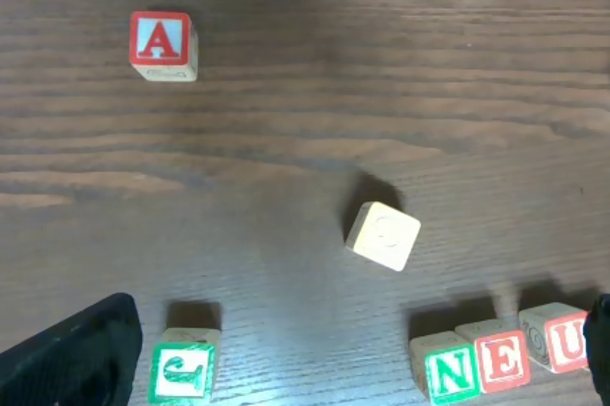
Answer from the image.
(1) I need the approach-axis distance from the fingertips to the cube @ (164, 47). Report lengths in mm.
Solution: 171
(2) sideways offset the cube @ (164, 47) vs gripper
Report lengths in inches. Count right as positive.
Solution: -4.0
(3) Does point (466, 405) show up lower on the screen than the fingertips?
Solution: yes
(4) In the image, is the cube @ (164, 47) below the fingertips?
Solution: no
